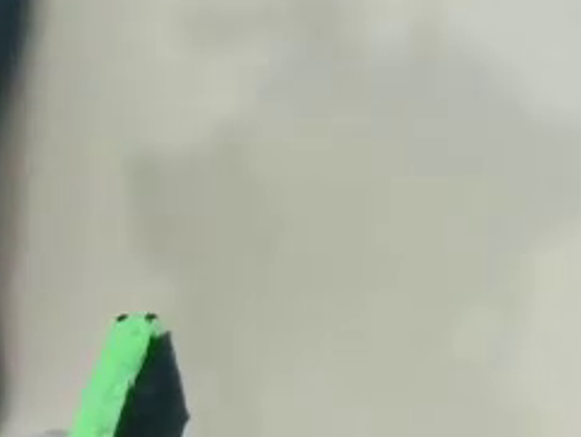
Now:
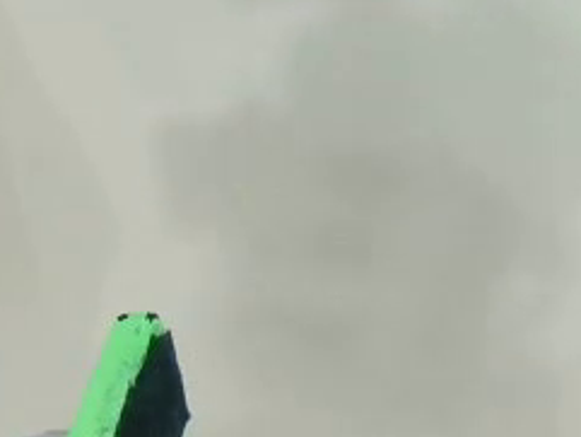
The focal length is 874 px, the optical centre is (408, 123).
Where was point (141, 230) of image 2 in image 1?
[315, 244]
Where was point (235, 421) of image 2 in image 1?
[398, 435]
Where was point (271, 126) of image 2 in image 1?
[452, 137]
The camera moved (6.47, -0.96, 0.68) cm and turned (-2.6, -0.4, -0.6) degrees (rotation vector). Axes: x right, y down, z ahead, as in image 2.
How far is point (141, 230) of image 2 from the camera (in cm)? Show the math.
In image 1: (315, 244)
Lens distortion: too large to triangulate
Depth ≈ 30.3 cm
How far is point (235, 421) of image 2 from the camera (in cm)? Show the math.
In image 1: (398, 435)
Lens distortion: too large to triangulate
Depth ≈ 32.3 cm
